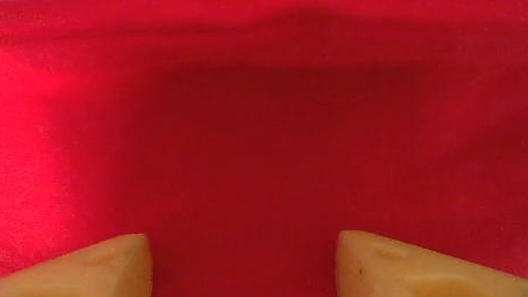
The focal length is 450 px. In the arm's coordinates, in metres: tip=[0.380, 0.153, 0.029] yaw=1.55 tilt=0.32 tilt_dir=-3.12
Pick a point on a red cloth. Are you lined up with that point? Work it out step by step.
Red cloth: at (237, 126)
Where the gripper would land: (244, 247)
Error right in the image ≈ -0.002 m
Error up in the image ≈ 0.027 m
Image right, in the arm's axes = (cos(yaw), sin(yaw)) = (cos(1.55), sin(1.55)) = (0.021, 1.000)
Image up, in the arm's axes = (-sin(yaw), cos(yaw)) = (-1.000, 0.021)
Move = error right × image right + error up × image up = -0.002 × (0.021, 1.000) + 0.027 × (-1.000, 0.021) = (-0.027, -0.001) m
New position = tip + move = (0.380, 0.153) + (-0.027, -0.001) = (0.353, 0.152) m
Distance to move = √((-0.027)² + (-0.001)²) = 0.027 m
Lined up (within 0.02 m)? 0.027 ≥ 0.02, so no
